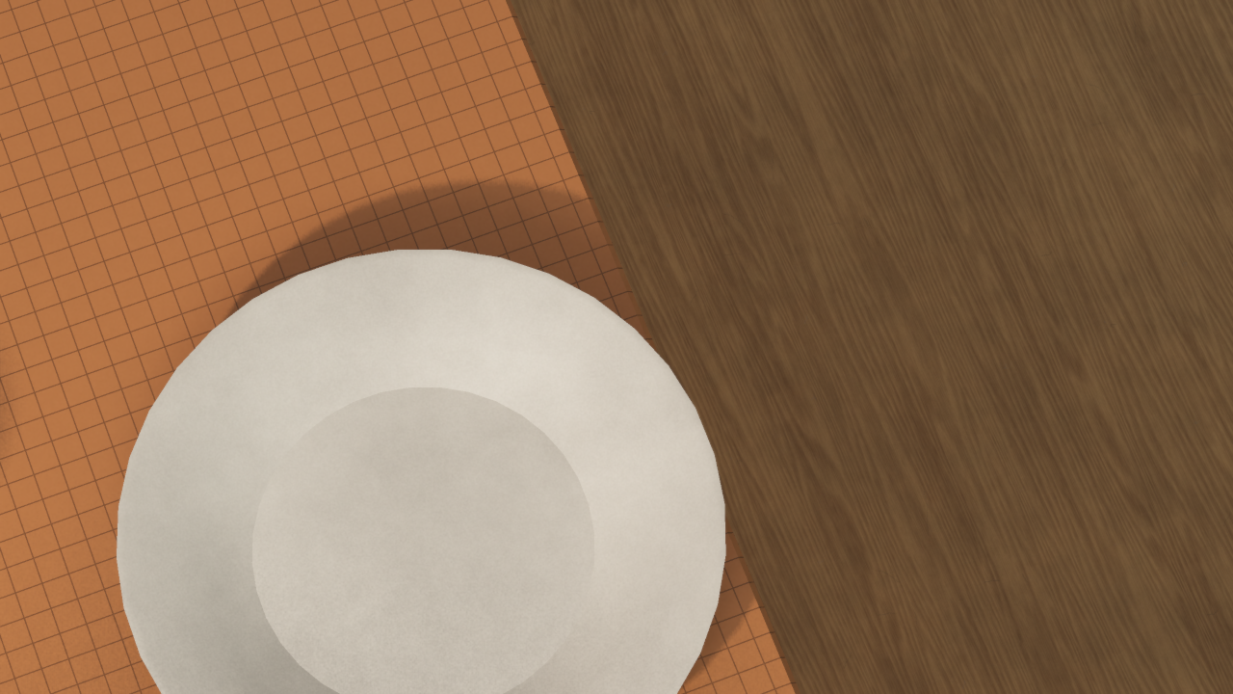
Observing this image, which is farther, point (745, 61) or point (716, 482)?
point (745, 61)

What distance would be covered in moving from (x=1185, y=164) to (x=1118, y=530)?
8.21 inches

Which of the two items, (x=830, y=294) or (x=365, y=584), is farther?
(x=830, y=294)

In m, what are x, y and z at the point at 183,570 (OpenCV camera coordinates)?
(-0.143, 0.074, 1.248)

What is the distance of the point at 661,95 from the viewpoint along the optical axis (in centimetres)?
201.2

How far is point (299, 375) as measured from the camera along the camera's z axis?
1277 mm

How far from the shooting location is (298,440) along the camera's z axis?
4.184 feet

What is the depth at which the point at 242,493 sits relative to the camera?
1266mm

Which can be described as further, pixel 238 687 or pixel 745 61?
pixel 745 61

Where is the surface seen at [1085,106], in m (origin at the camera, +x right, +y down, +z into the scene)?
(0.249, -0.128, 2.013)

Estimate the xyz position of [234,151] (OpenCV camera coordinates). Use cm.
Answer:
(-13.3, -6.8, 131.7)

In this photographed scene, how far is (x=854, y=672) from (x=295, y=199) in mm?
668

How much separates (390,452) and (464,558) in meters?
0.045

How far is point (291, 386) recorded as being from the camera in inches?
50.24

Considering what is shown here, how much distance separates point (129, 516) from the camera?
124.6 centimetres

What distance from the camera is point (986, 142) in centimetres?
200.5

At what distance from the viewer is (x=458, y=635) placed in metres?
1.252

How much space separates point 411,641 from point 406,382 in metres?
0.091

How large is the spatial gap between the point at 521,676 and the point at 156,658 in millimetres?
120

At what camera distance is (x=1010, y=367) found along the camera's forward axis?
6.430ft

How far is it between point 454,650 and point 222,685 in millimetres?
77
